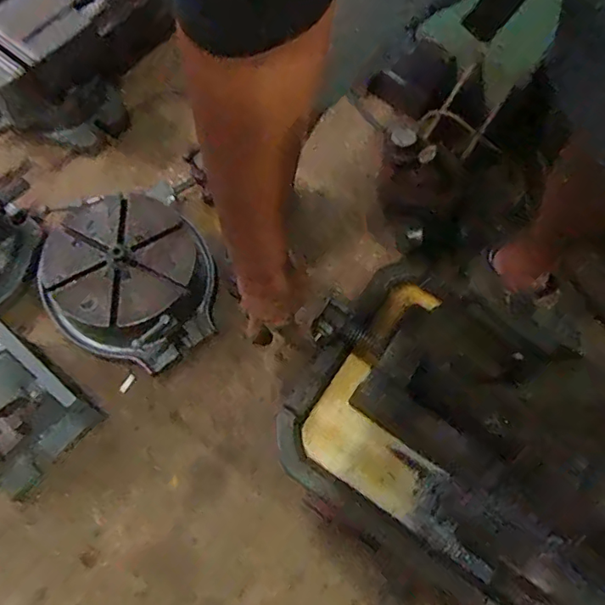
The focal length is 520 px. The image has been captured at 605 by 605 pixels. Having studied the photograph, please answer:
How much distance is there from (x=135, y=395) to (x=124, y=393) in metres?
0.02

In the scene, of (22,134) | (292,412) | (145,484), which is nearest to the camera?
(292,412)

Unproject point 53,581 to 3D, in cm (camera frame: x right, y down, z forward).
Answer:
(-38.0, 42.7, 79.8)

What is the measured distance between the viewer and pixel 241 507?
2.856 feet

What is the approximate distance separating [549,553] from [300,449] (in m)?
0.30

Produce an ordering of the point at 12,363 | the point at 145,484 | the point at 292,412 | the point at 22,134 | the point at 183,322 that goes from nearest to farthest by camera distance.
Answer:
1. the point at 292,412
2. the point at 12,363
3. the point at 145,484
4. the point at 183,322
5. the point at 22,134

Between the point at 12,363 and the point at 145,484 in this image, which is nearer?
the point at 12,363

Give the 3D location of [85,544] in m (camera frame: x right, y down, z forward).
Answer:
(-0.339, 0.378, 0.814)

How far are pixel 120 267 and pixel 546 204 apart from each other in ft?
2.62

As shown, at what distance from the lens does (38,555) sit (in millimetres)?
815

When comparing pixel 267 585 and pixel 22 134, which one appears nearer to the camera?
pixel 267 585

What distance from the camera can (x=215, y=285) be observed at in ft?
3.17

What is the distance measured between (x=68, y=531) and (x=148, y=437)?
18.2 centimetres

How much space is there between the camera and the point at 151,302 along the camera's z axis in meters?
0.85

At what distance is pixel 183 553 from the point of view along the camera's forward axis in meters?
0.83

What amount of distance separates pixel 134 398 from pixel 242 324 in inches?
8.88

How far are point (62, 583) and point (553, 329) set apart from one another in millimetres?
898

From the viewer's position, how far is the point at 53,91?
101.6 centimetres

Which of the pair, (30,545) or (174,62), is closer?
(30,545)

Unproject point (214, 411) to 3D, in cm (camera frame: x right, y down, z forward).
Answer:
(-15.4, 18.9, 90.4)

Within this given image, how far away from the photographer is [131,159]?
1.12m

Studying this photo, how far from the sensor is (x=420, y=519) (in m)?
0.62

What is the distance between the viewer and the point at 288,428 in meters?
0.62
